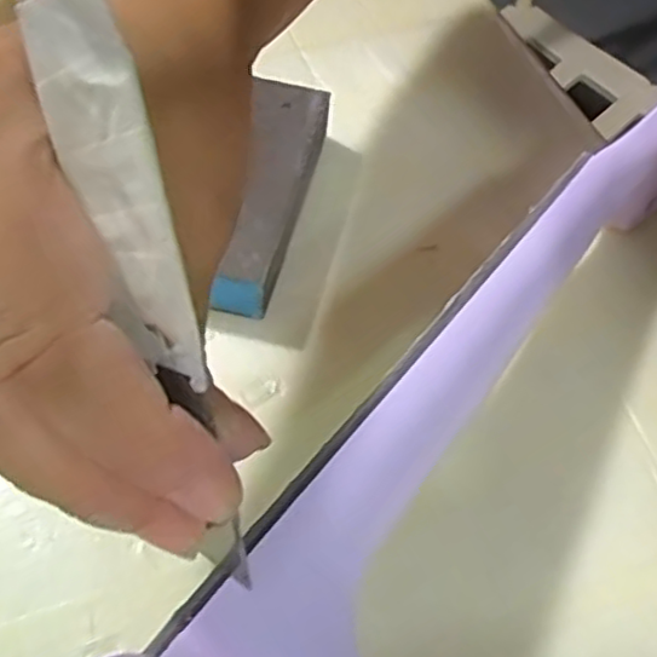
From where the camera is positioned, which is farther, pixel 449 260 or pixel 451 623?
pixel 449 260

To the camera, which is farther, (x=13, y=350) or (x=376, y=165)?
(x=376, y=165)

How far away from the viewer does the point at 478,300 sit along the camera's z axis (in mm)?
205

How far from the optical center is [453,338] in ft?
0.641

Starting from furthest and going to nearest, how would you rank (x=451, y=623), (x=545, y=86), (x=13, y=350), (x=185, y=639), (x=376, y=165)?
(x=545, y=86) > (x=376, y=165) > (x=451, y=623) > (x=185, y=639) > (x=13, y=350)

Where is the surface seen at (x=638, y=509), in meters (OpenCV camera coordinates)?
(0.099, 0.058, 0.245)

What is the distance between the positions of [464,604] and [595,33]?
157.5 cm

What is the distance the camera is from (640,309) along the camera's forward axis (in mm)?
286

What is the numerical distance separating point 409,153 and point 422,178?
16mm

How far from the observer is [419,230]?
0.303m

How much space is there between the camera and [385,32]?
36.0 centimetres

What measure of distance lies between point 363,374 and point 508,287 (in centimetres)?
6.9

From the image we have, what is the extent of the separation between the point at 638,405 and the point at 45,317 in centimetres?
22.0

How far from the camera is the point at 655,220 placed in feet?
0.993

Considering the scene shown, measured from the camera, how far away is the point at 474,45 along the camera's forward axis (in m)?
0.368

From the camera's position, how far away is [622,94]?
1218 millimetres

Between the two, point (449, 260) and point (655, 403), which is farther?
point (449, 260)

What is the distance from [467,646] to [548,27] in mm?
1267

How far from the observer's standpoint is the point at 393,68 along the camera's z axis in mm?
352

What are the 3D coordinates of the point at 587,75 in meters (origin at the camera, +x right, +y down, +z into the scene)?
(0.427, -0.417, 1.249)

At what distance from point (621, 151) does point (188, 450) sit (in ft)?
0.678

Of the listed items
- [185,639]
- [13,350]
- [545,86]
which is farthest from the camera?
[545,86]

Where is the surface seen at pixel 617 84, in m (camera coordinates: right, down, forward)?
(0.470, -0.397, 1.232)
